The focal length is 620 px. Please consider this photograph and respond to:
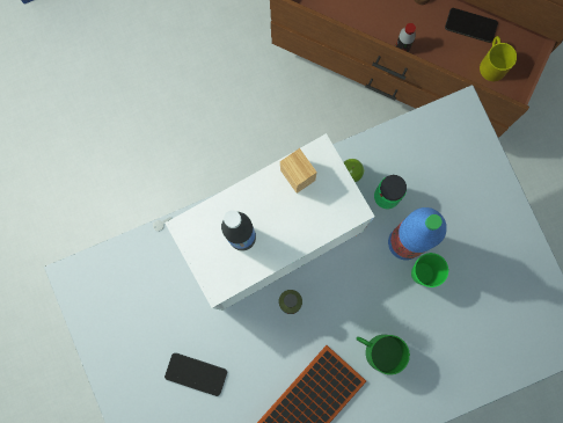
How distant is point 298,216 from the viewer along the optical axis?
1349 mm

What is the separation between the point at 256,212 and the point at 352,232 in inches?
12.12

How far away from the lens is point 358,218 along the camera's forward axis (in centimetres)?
134.6

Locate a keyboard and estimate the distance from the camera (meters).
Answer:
[305, 409], 1.465 meters

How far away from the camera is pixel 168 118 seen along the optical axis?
2.37 meters

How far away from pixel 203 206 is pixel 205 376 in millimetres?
430

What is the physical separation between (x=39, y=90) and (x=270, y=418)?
1597 millimetres

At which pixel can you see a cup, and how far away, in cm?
[430,270], 153.1 cm

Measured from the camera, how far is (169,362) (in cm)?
149.7

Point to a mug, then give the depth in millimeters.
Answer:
(386, 354), 1496 millimeters

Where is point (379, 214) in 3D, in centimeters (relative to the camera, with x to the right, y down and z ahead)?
(24.4, 0.9, 156.3)

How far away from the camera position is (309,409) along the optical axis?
1.46m

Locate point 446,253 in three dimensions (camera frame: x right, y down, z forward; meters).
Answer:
(0.409, 0.103, 1.543)

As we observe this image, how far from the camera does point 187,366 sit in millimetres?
1494

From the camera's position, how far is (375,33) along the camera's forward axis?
2.06 m

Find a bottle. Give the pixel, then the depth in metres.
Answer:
[239,230], 1.160 metres

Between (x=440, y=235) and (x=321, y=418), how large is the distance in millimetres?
530

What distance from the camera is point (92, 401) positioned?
7.173ft
